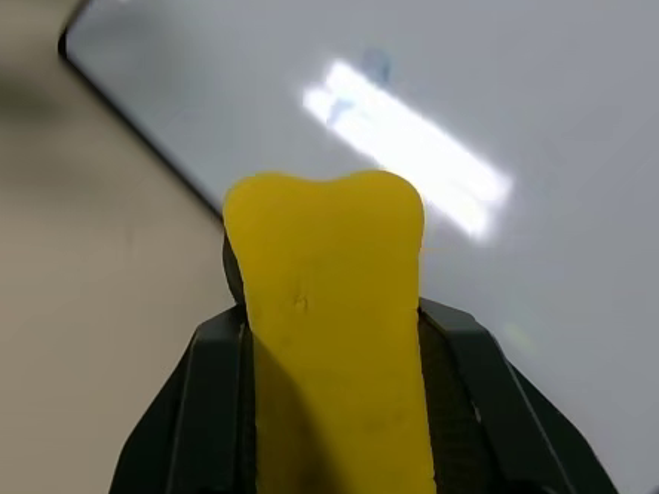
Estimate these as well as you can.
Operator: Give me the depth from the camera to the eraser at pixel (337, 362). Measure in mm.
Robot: 86 millimetres
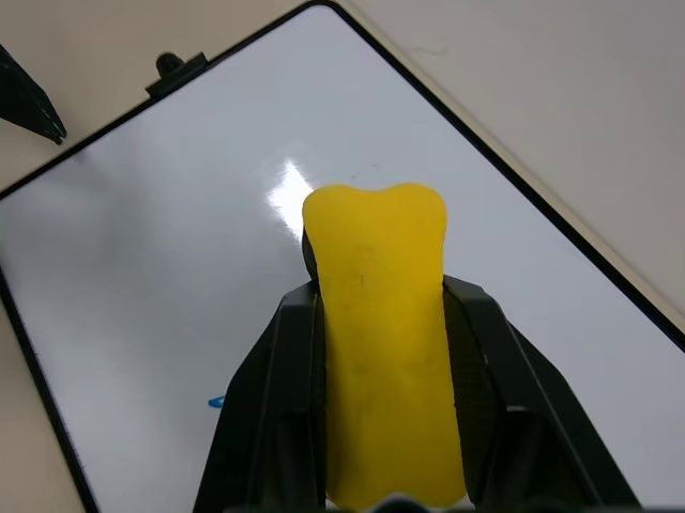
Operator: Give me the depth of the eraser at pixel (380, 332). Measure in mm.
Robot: 85 millimetres
